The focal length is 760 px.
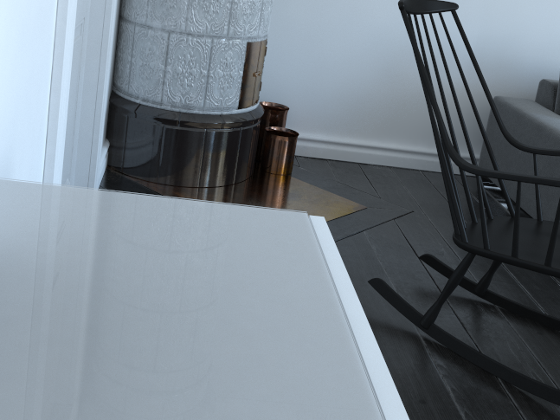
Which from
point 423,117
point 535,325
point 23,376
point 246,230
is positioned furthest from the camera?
point 246,230

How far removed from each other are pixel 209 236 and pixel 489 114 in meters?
6.46

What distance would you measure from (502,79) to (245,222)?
6289 mm

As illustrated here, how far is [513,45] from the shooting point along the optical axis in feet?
13.2

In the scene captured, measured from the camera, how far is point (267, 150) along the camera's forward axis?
3740 millimetres

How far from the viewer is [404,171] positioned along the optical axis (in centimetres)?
416

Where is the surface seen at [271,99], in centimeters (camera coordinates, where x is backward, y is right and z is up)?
(-400, -4, 58)

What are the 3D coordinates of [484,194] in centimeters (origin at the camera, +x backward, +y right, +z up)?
(-262, 68, 6)

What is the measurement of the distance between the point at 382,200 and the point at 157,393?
6.60 m

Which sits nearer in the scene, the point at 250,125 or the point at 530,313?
the point at 530,313

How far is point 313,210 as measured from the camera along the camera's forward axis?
3.38 meters

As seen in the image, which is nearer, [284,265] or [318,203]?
[318,203]

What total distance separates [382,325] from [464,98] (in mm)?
1973

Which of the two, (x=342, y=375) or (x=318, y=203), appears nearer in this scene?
(x=318, y=203)

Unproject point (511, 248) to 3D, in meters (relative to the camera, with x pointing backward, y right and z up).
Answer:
(-2.33, 0.68, -0.11)

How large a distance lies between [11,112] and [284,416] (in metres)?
8.46

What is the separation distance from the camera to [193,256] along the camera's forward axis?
10.0 meters

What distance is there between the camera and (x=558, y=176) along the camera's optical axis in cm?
328

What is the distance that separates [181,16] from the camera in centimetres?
314

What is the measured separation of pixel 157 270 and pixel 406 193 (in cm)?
662

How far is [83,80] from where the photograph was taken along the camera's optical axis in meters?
2.80

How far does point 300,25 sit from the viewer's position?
12.7ft

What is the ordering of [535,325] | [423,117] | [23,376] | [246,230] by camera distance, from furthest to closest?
[246,230] > [23,376] > [423,117] > [535,325]
